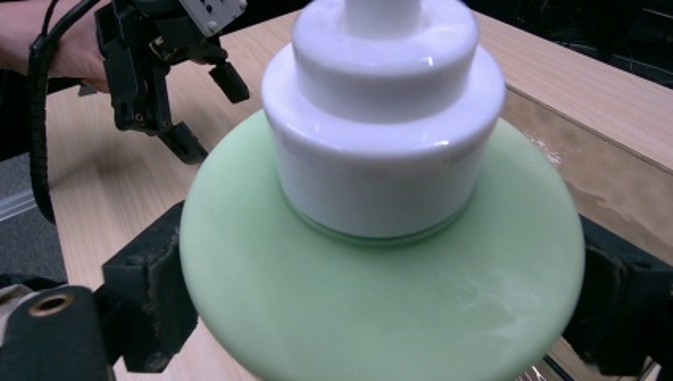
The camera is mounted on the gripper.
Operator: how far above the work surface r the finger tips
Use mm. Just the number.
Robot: 146
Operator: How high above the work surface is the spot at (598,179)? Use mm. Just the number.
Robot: 43
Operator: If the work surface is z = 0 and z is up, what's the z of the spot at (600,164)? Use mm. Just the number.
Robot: 56
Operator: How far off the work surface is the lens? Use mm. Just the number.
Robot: 237
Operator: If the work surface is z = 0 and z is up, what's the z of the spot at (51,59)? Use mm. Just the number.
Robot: 108
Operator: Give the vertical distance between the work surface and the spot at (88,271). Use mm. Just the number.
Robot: 0
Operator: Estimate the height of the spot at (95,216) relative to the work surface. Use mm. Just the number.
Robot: 0
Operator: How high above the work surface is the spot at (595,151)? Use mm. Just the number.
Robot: 63
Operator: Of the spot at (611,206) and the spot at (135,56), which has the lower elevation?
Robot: spot at (611,206)
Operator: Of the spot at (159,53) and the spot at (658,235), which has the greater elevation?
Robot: spot at (159,53)
